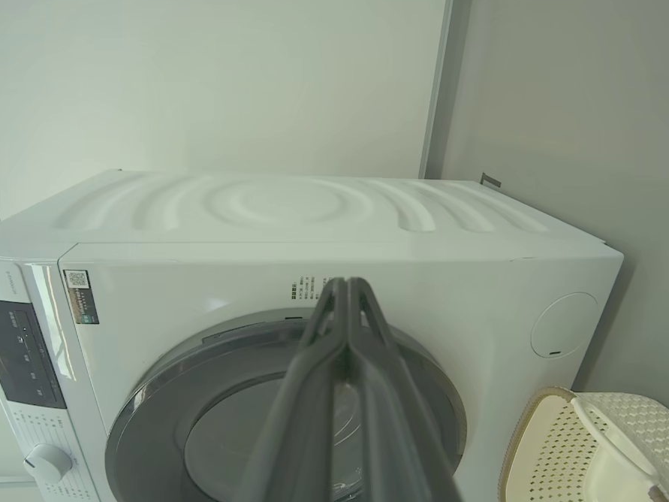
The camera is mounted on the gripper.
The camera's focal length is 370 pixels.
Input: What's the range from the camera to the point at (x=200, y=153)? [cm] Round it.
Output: The point at (x=200, y=153) is at a depth of 92 cm.
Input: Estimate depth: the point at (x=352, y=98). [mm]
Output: From the viewpoint of this photo, the point at (x=352, y=98) is 916 mm away.
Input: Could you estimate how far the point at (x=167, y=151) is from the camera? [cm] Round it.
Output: In this image, the depth of the point at (x=167, y=151) is roughly 91 cm.
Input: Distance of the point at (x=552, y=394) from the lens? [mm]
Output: From the viewpoint of this photo, the point at (x=552, y=394) is 423 mm away.
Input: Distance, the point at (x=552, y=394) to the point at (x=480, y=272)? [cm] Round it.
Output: Between the point at (x=552, y=394) and the point at (x=480, y=272), the distance is 18 cm.
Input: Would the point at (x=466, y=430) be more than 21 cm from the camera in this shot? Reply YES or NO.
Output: YES
